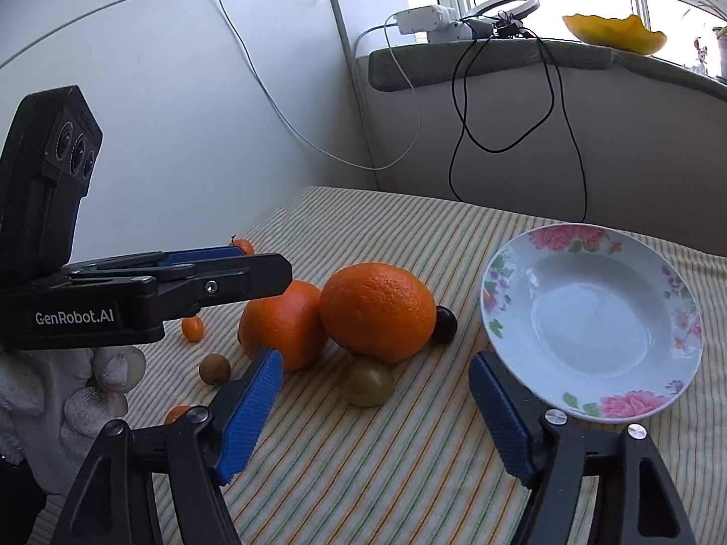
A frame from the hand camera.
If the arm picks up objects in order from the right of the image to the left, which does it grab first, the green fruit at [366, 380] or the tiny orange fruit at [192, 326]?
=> The green fruit
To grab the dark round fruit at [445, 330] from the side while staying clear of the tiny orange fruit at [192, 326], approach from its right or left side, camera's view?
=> Right
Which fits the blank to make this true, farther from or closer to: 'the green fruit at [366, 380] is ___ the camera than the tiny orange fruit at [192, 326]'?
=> Closer to
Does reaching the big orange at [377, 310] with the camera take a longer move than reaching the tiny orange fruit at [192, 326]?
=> No
